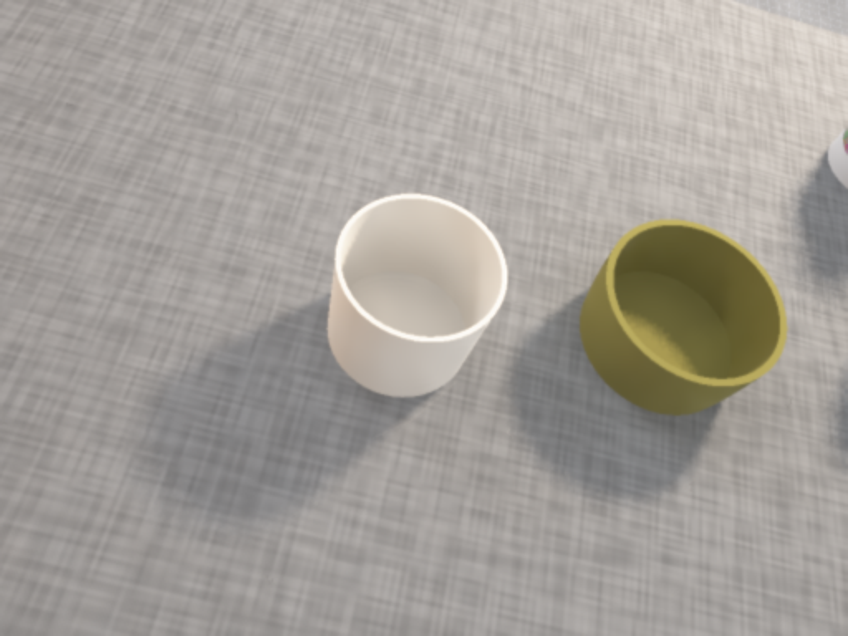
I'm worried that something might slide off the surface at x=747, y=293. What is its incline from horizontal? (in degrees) 87 degrees
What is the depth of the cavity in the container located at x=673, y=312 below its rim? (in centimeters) 4.0 cm
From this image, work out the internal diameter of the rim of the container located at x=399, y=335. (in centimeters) 7.1 cm
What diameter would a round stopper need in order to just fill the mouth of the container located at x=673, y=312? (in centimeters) 8.6 cm
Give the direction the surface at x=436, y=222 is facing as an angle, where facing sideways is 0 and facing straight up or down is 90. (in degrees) 2 degrees
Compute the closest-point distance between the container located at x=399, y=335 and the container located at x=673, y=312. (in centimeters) 5.6 cm
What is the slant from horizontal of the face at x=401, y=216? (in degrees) 88 degrees
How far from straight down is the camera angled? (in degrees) 31 degrees
